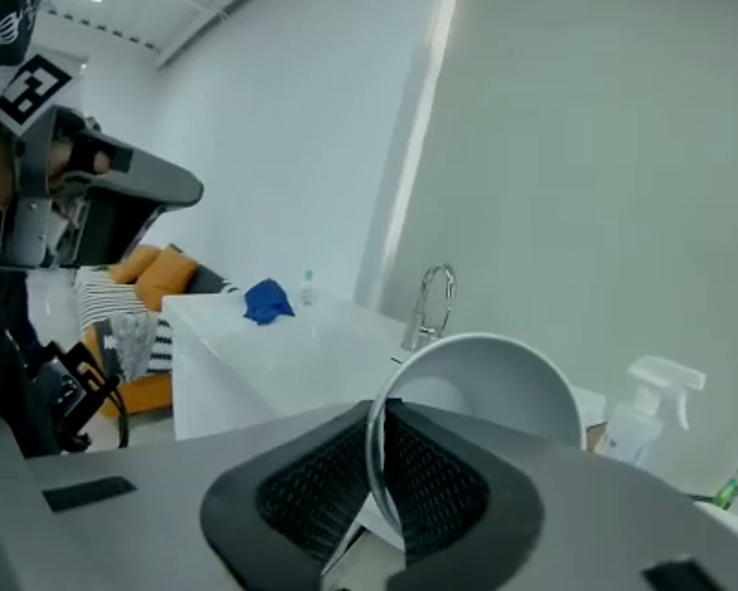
From where this photo was taken, how far away is point (480, 274)?
33.5 inches.
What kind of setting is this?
It is an indoor room with a white counter and a metal faucet, and a bed or sofa with orange cushions in the background.
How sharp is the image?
Somewhat soft and blurry
From where the camera stands, is the point at (491, 386) or point (322, 155) closer?
The point at (491, 386).
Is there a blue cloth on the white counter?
Yes, a crumpled blue cloth is lying on the counter.
Is point (353, 452) or is point (167, 331) the farther one from the camera?
Point (167, 331).
Quick one: depth of point (417, 250)?
38.0 inches.
